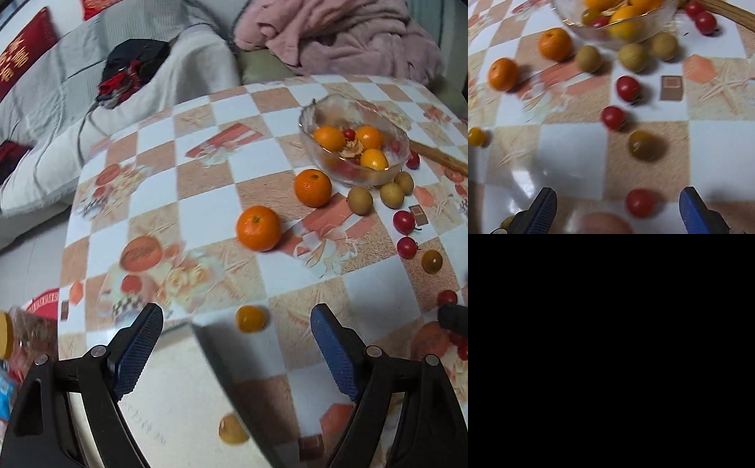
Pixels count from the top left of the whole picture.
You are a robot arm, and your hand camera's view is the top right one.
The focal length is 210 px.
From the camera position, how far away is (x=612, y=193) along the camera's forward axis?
0.514 feet

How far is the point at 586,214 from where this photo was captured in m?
0.15

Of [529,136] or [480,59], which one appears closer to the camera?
[529,136]

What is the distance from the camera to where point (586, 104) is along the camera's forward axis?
0.631ft

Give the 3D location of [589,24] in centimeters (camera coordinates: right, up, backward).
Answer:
(-2.4, 9.7, -20.7)

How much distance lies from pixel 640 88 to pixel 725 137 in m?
0.08

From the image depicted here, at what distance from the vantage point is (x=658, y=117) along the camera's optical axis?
17.0 cm

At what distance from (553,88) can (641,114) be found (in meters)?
0.09

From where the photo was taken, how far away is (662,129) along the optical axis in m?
0.17

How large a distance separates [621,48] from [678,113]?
73 millimetres

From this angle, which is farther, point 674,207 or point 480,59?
point 480,59

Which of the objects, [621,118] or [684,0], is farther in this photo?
[684,0]

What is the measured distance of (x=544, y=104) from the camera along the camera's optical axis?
0.672 ft

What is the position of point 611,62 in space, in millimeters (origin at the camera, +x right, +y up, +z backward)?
(0, 54, -204)

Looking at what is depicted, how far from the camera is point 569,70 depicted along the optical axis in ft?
0.70

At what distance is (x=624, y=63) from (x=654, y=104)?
44 millimetres

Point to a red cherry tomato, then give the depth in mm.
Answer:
(641, 203), 132 mm

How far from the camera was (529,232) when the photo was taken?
2.83 inches
